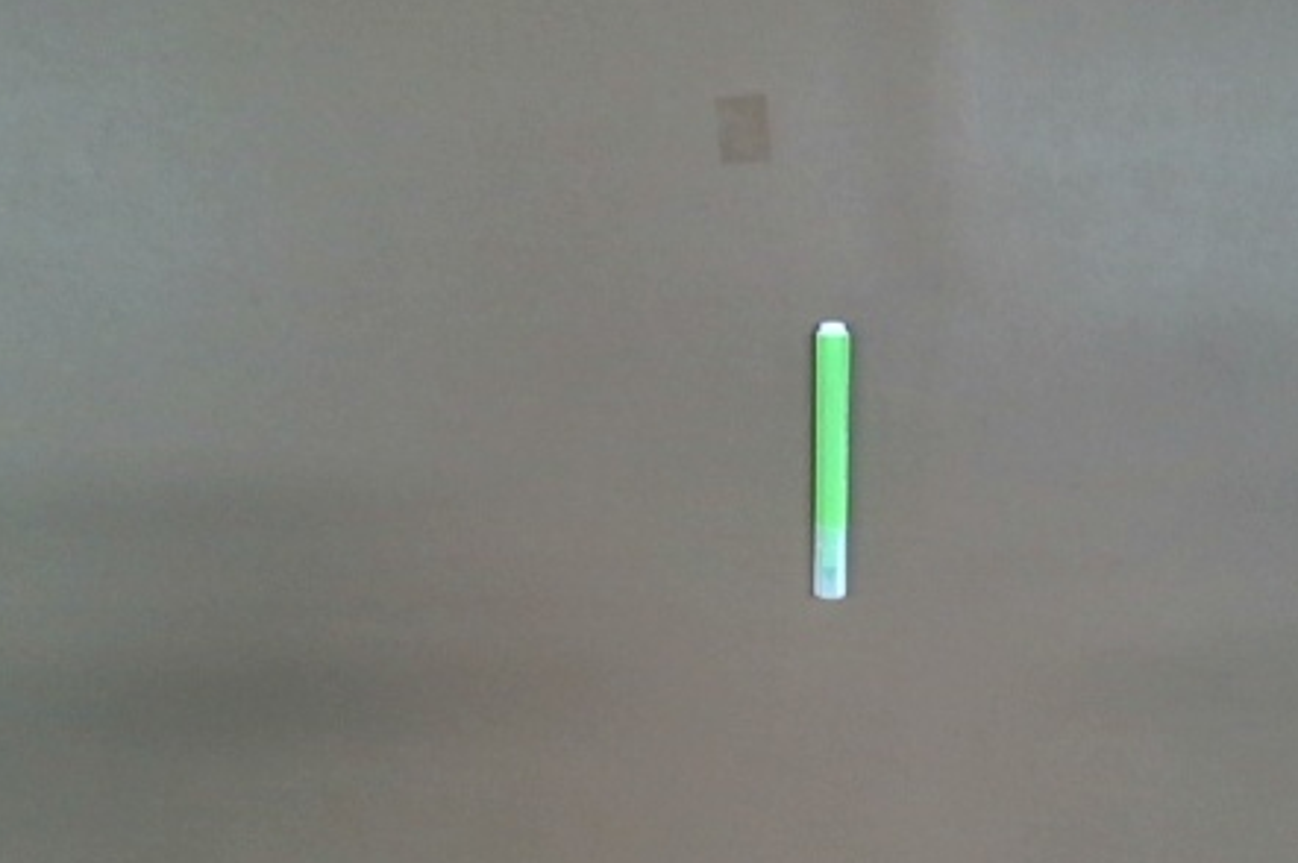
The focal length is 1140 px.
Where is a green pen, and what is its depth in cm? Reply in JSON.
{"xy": [832, 336], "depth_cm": 53.3}
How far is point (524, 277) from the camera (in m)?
0.53
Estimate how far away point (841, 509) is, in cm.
55.2
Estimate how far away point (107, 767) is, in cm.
55.2
